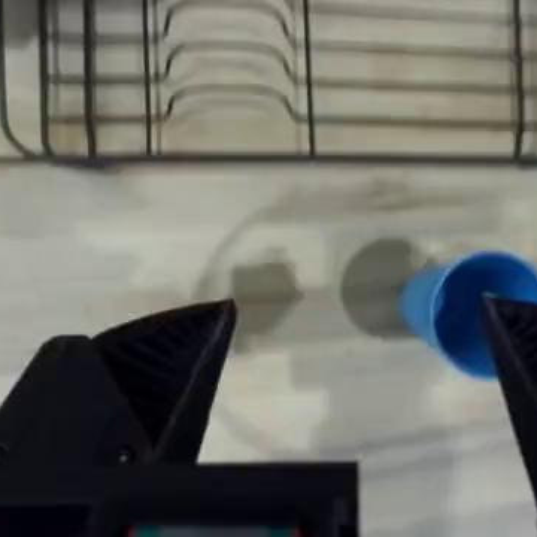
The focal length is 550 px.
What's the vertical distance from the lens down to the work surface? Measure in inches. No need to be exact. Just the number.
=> 16
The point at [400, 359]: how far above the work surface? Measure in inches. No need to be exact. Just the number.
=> 0
